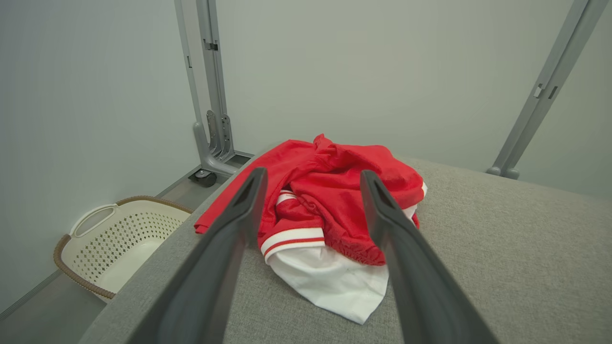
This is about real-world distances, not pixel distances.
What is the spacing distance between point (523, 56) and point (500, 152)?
263 millimetres

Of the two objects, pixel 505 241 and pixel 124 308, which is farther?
pixel 505 241

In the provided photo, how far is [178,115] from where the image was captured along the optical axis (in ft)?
2.328

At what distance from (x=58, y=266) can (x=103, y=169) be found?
0.721 ft

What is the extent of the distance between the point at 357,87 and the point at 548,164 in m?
0.600

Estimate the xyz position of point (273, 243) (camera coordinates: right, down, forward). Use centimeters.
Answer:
(-2.8, 7.0, 20.3)

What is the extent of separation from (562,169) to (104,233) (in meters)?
1.264

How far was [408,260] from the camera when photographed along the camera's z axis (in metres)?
0.065

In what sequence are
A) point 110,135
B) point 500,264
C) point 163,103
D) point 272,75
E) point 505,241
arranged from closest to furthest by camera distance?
point 500,264 < point 505,241 < point 110,135 < point 163,103 < point 272,75

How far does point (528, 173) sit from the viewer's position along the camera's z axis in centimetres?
67.4

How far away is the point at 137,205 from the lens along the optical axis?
2.041 feet

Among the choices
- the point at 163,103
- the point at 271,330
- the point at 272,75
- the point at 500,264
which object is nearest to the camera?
the point at 271,330

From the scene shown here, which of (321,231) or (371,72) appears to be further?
(371,72)

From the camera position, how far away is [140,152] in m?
0.619

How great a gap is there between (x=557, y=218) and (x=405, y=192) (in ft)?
0.895

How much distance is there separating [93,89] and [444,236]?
2.273ft

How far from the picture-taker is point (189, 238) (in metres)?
0.279

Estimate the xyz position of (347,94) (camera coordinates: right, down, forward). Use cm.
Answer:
(12.9, -21.8, 71.7)

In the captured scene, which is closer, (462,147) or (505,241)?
(505,241)

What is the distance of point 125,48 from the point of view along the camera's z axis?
51.4 centimetres

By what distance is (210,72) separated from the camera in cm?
79.5

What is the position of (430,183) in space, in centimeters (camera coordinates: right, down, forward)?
(19.9, 3.1, 36.9)

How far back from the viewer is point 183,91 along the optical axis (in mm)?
706
